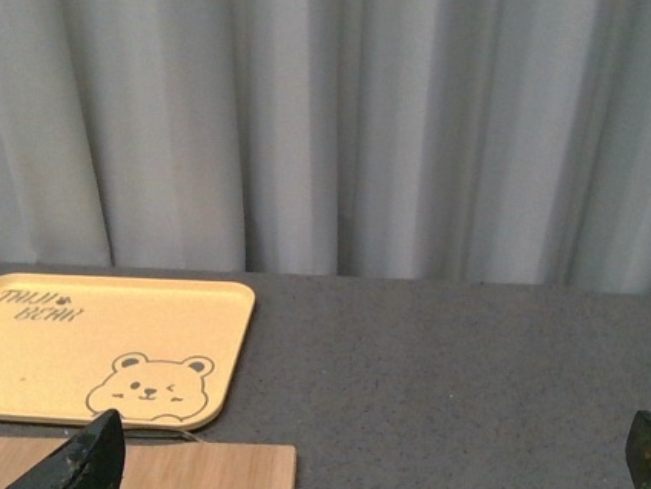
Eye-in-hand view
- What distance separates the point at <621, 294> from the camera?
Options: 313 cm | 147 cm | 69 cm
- 69 cm
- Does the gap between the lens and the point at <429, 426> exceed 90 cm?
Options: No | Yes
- No
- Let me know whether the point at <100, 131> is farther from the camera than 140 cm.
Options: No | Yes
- No
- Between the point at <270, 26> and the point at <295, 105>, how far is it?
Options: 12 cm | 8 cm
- 8 cm
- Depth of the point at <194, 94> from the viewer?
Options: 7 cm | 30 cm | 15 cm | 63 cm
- 63 cm
